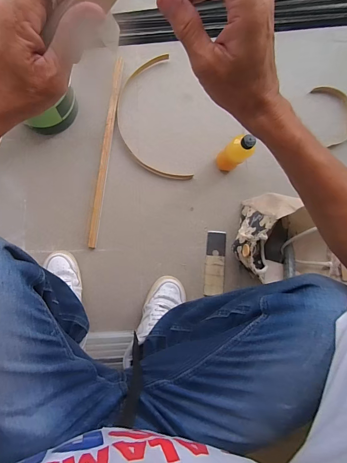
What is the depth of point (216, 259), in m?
0.744
